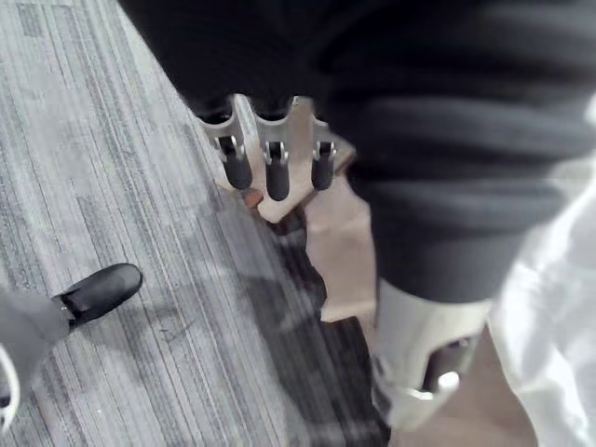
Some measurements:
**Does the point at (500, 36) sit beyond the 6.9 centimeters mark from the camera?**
no

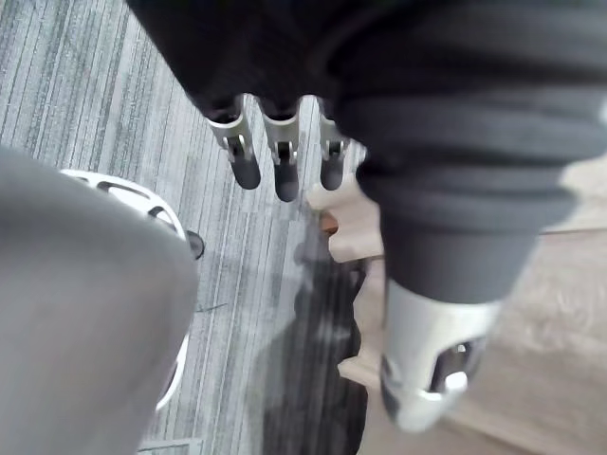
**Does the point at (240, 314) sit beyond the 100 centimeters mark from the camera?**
no

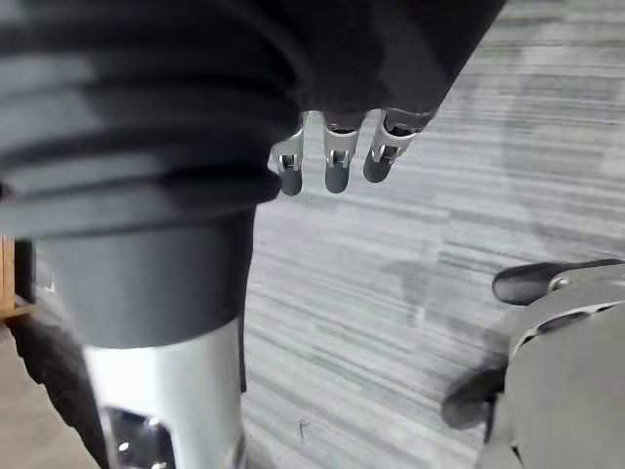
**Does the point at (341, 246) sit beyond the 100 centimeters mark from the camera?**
no

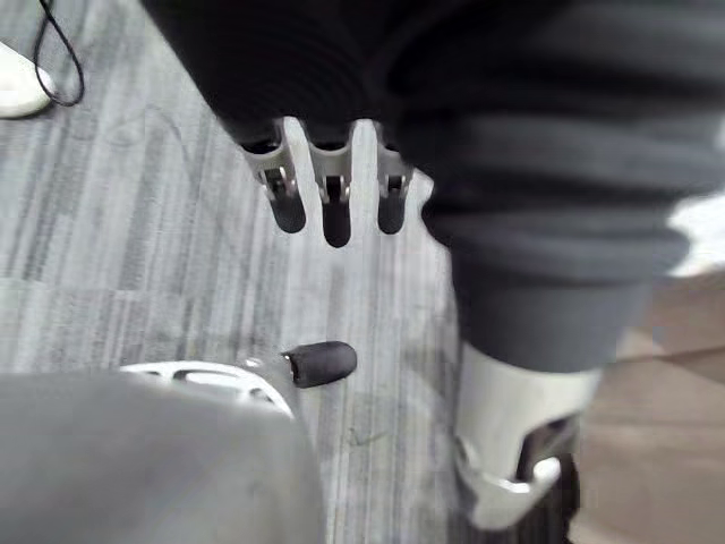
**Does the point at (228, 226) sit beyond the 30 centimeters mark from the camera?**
yes

